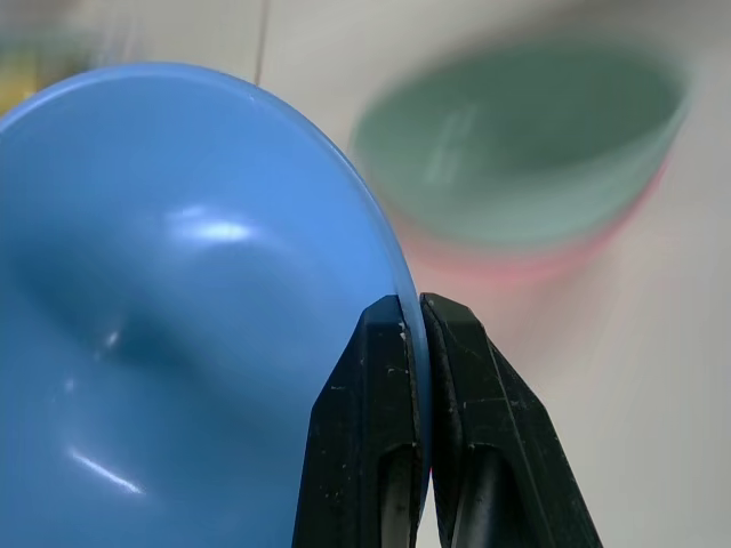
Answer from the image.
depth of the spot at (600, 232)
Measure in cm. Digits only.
19.5

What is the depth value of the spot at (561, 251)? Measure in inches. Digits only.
7.7

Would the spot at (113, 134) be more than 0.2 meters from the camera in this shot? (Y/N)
N.

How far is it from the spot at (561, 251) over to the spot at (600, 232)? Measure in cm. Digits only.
1.9

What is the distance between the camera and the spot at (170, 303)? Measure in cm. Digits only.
13.1

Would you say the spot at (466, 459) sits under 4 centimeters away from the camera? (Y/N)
N.

